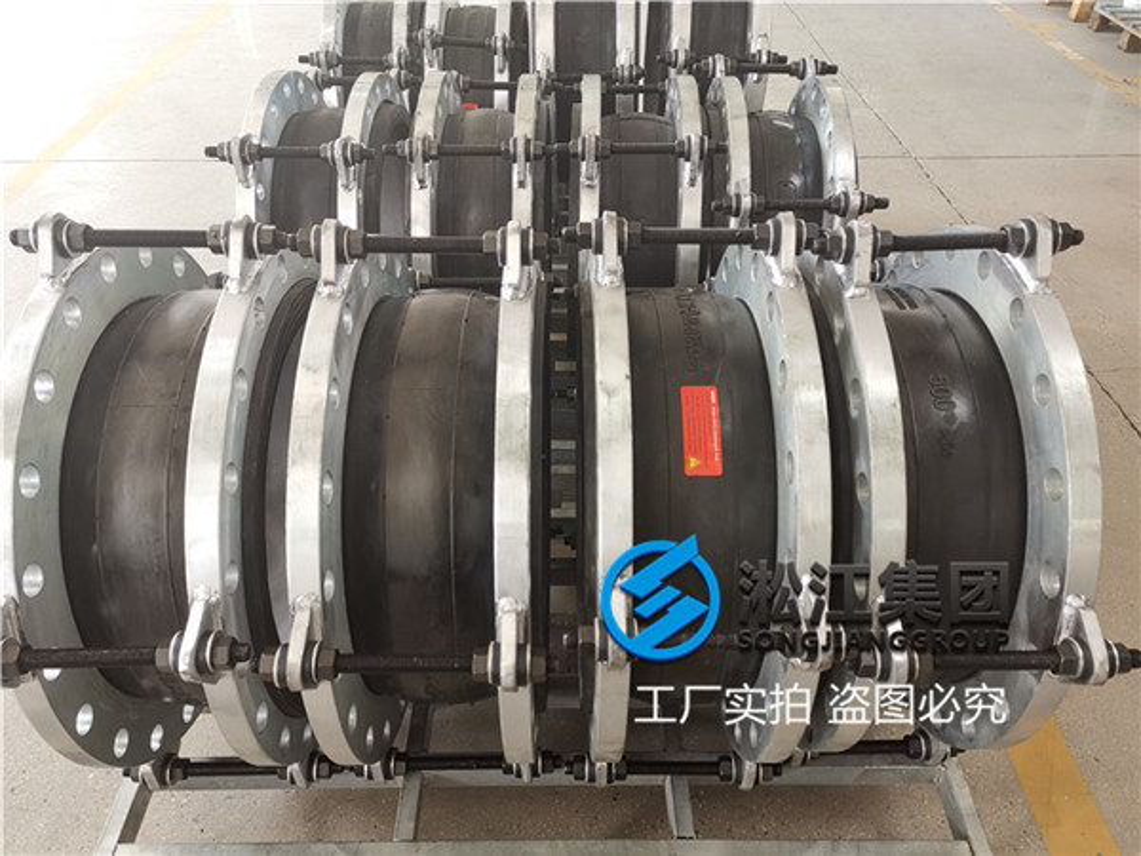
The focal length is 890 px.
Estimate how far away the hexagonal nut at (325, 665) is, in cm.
88.2
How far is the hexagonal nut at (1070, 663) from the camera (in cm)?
90.3
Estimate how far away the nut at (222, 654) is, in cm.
85.9
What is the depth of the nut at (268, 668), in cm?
88.3
